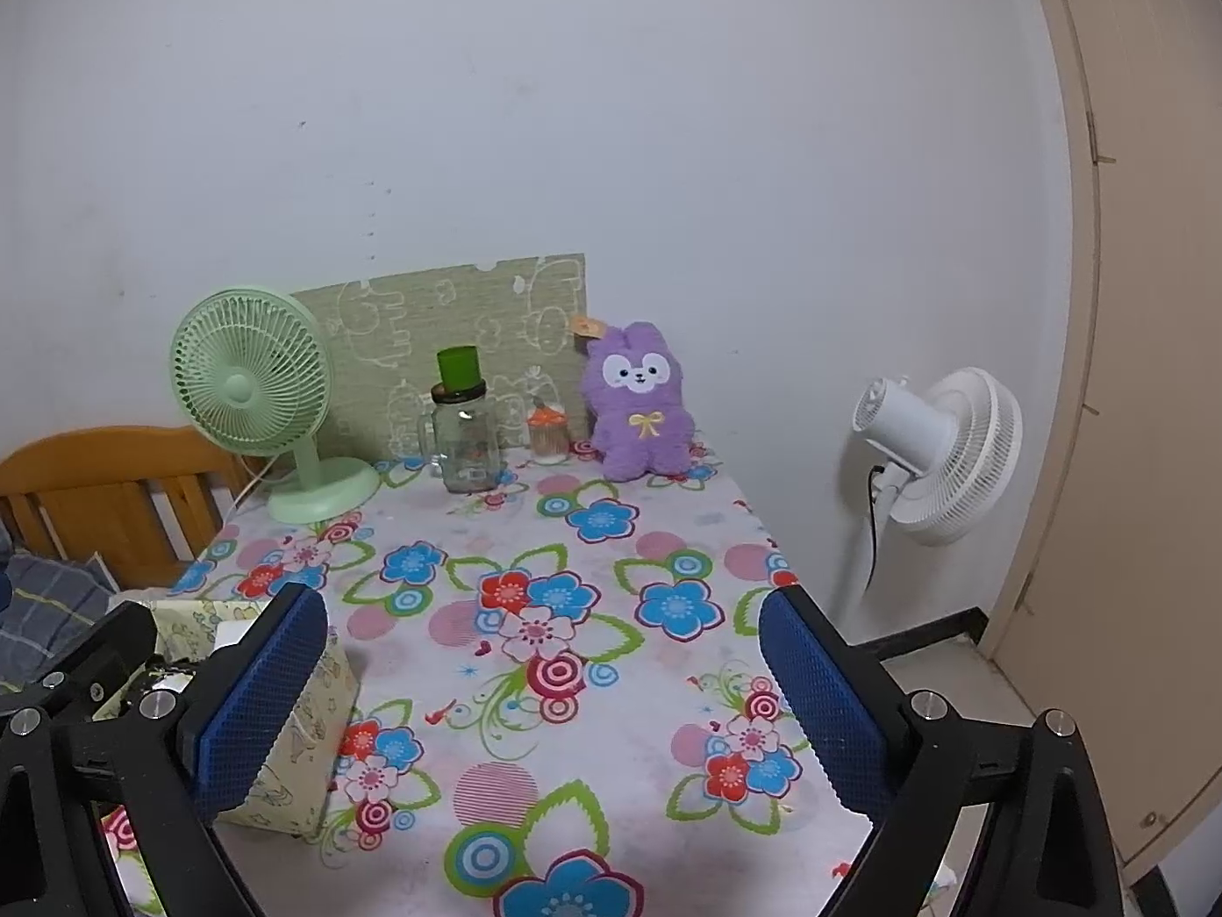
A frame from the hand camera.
Query: The purple plush bunny at pixel <638, 402> — how wide is it in reality? Tell me briefly.
Result: Approximately 12.5 centimetres.
Query: Any idea how far the purple plush bunny at pixel <638, 402> is from the white fan at pixel <944, 454>? Tell me briefly.
Result: Around 48.1 centimetres, point to point.
Query: Depth reading at the purple plush bunny at pixel <638, 402>? Tell me briefly.
Result: It's about 69.3 centimetres away.
Query: What's the camera's distance to the white fan at pixel <944, 454>? Tell me briefly.
Result: About 63.9 centimetres.
